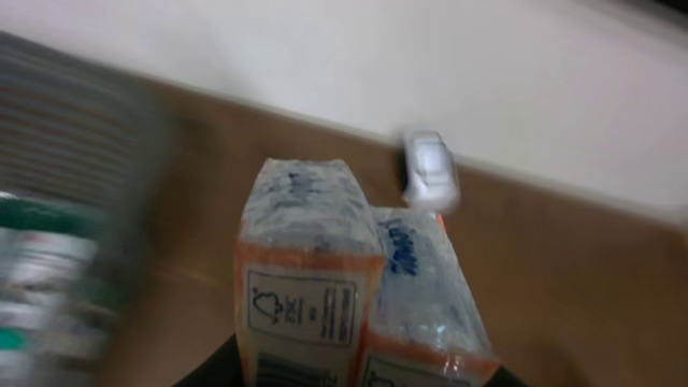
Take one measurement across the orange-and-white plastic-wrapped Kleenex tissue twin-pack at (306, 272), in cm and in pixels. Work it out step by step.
True span ≈ 2.6 cm
Endpoints: (234, 272), (381, 274)
Span in the image = √((381 - 234)² + (274 - 272)²) = 147 px
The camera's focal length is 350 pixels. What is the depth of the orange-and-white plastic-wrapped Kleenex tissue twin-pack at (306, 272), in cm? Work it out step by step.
Distance = focal length · true span / span in the image = 350 · 2.6 / 147 = 6.2 cm
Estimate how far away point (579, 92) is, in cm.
58.8
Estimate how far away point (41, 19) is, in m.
0.545
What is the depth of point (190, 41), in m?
0.554
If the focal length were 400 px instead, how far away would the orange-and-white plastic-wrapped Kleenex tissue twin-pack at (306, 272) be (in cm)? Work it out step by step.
Distance = focal length · true span / span in the image = 400 · 2.6 / 147 = 7.1 cm
